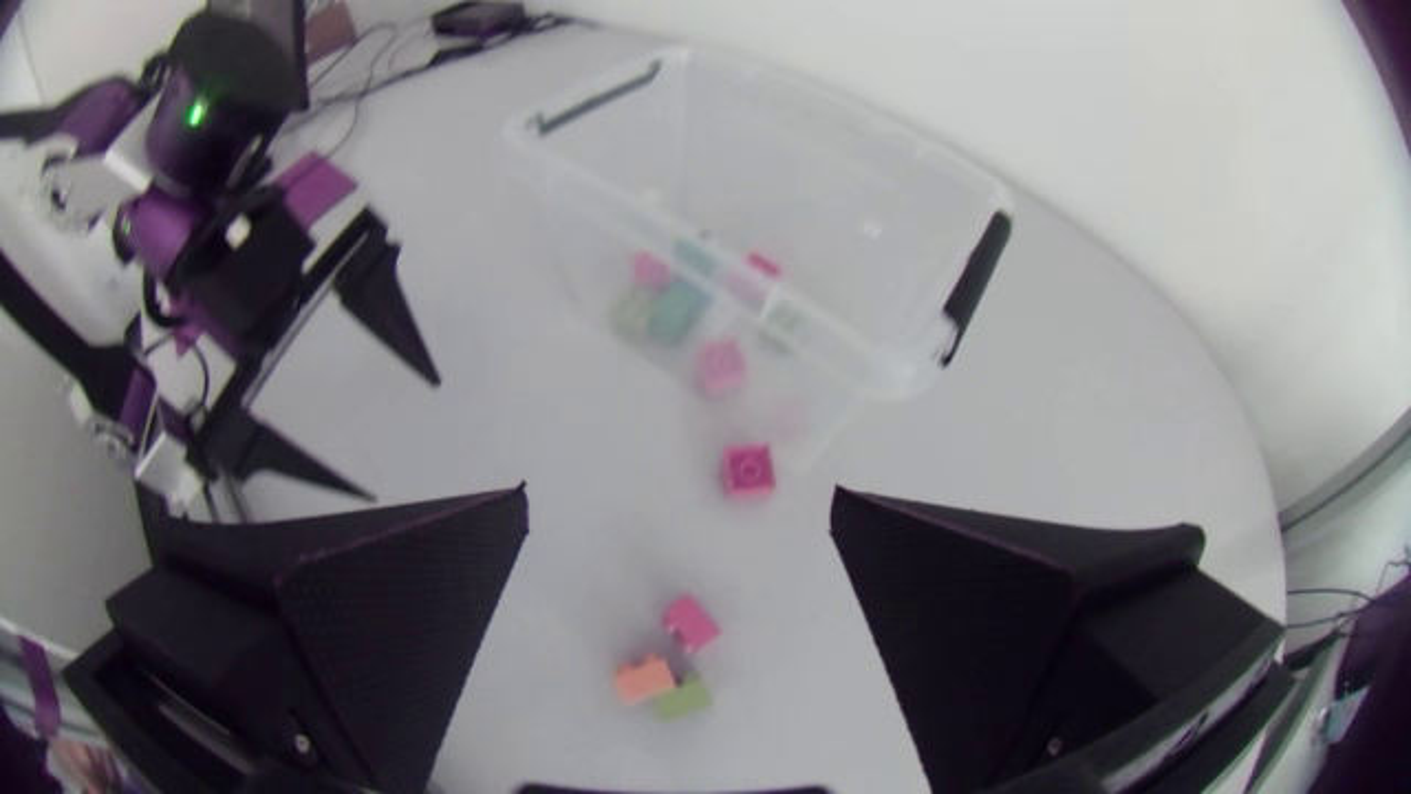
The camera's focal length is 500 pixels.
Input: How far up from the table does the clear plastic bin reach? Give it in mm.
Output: 182
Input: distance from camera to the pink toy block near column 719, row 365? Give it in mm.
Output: 305
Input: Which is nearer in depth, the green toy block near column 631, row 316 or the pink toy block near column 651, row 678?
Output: pink toy block
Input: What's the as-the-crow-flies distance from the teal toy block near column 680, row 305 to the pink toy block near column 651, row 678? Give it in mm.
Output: 214
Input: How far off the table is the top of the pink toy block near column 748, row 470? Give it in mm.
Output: 22
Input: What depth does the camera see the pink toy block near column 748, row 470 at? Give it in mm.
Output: 330
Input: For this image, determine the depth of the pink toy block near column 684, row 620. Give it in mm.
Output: 265
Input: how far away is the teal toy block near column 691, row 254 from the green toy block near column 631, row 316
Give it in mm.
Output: 139
